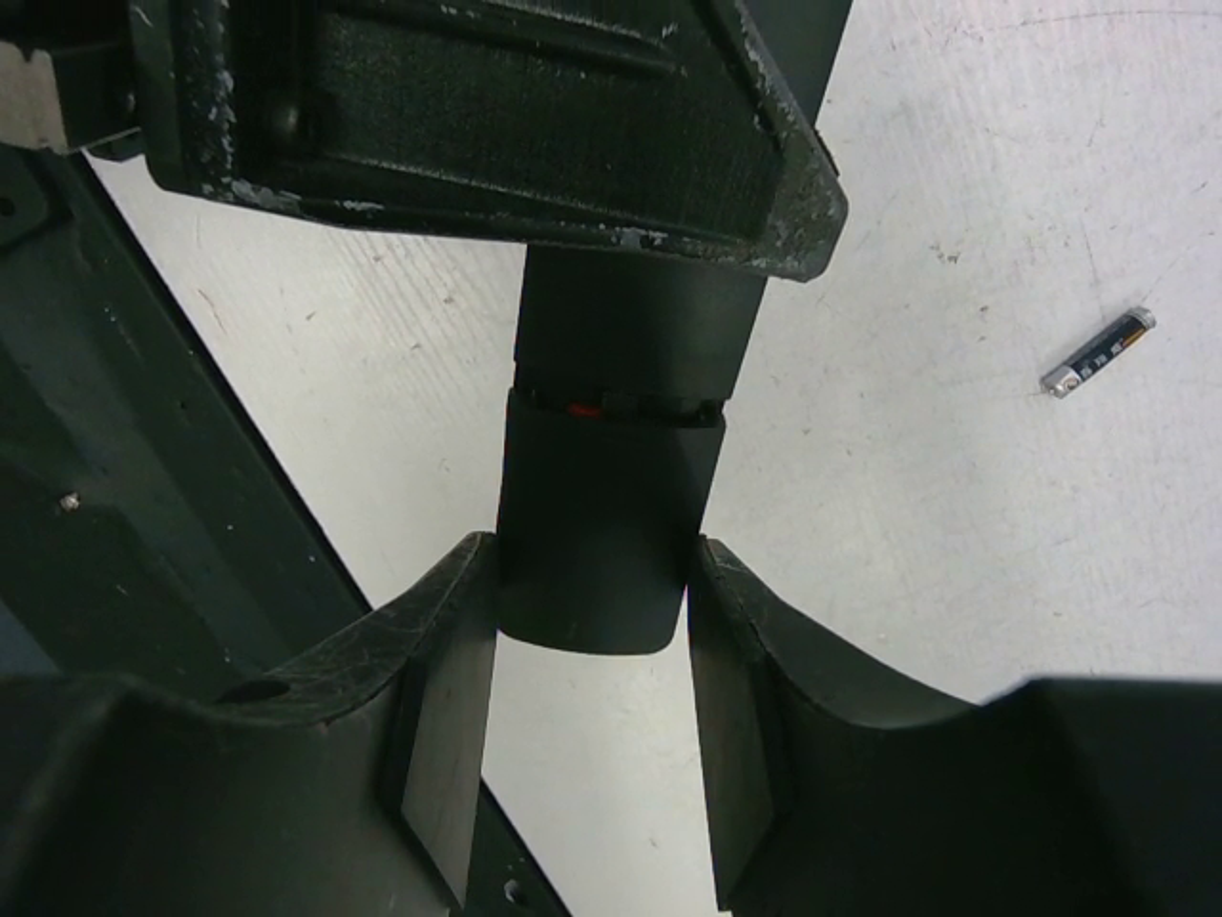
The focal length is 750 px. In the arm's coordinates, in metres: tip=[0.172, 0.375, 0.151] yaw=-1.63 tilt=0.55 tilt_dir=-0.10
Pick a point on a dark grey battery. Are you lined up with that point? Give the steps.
Dark grey battery: pixel (1135, 323)
Spot straight below the gripper: (592, 550)
Offset right in the picture ≈ 0.204 m
Offset up in the picture ≈ 0.025 m
Picture right, in the arm's axes = (cos(yaw), sin(yaw)) = (cos(-1.63), sin(-1.63)) = (-0.059, -0.998)
Picture up, in the arm's axes = (-sin(yaw), cos(yaw)) = (0.998, -0.059)
Move = offset right × picture right + offset up × picture up = 0.204 × (-0.059, -0.998) + 0.025 × (0.998, -0.059) = (0.013, -0.205) m
Goal = tip + move = (0.172, 0.375) + (0.013, -0.205) = (0.185, 0.170) m
Distance to move = √(0.013² + (-0.205)²) = 0.205 m
Lined up (within 0.02 m)? 0.205 ≥ 0.02, so no
